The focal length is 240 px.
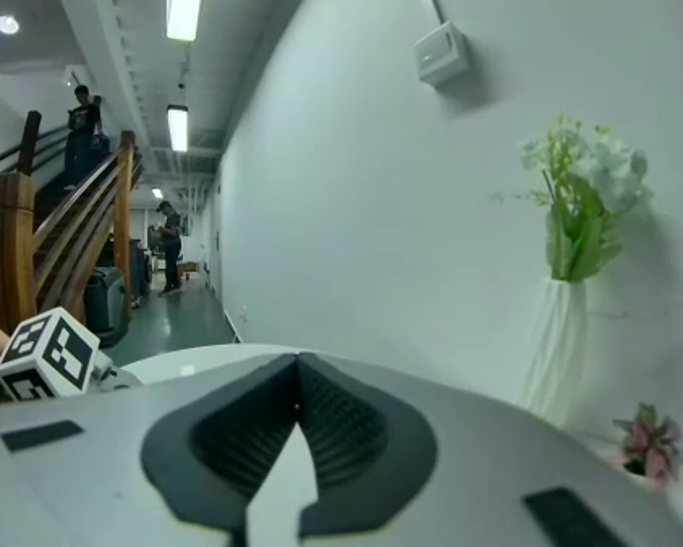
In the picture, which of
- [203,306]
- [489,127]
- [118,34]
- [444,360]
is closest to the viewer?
[489,127]

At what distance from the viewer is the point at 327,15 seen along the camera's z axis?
593 mm

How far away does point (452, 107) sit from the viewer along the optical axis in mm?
360

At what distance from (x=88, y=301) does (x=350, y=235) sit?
8.033 feet

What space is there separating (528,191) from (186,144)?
11.333 ft

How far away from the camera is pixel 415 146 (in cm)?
44.2

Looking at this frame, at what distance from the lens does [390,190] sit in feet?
1.688

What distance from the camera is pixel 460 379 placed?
0.412 m

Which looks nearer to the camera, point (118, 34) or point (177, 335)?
point (118, 34)

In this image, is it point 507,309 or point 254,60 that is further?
point 254,60

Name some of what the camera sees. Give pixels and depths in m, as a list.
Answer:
- corridor [180,318]: 2.745 m

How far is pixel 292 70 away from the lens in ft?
2.890

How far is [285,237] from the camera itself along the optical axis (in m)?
1.052

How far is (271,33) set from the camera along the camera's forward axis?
1.110 metres

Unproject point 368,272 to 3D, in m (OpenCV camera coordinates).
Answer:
(0.065, -0.001, 0.603)

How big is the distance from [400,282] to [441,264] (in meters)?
0.106

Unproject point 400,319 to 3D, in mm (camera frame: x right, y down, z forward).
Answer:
(126, 99, 527)

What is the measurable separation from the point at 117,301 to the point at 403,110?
9.322ft
